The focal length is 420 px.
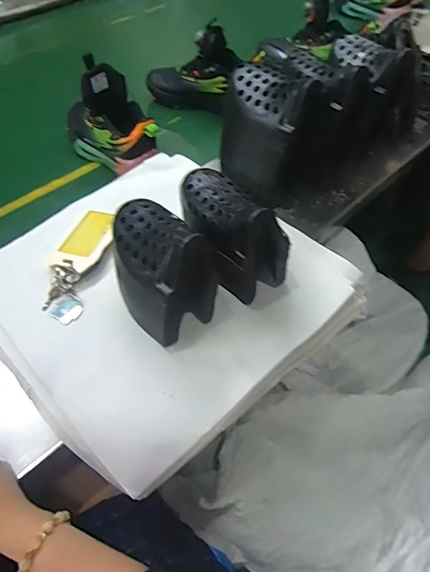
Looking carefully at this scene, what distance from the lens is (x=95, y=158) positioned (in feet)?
2.53

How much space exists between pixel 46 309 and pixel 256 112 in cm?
37.8

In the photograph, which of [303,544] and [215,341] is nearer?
[215,341]

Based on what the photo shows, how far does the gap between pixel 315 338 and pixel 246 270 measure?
131 mm

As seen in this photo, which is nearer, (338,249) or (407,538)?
(407,538)

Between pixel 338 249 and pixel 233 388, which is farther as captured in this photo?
pixel 338 249

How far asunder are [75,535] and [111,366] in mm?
163

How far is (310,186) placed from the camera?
68.3 cm

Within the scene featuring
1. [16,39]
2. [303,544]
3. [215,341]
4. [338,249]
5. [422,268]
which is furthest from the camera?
[422,268]

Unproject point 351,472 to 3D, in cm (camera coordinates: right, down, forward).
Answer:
(21.8, 29.7, 67.1)

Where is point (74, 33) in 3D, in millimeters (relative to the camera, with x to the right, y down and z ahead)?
(-375, -675, 1127)

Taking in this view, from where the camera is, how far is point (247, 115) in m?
0.59

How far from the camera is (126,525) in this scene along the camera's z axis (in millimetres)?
511

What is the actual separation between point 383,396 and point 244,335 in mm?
388

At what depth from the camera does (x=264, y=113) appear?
56.8cm

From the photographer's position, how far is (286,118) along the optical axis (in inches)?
21.76

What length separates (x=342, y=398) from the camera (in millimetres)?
736

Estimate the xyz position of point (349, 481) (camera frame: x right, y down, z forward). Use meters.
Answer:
(0.211, 0.306, 0.658)

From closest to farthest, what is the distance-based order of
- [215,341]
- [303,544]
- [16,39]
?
[215,341] → [303,544] → [16,39]

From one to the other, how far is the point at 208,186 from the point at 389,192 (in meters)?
0.92

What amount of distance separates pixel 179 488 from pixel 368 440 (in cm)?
33.7

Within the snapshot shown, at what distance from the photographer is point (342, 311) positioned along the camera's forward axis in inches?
20.99

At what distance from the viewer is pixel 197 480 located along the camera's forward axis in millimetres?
646
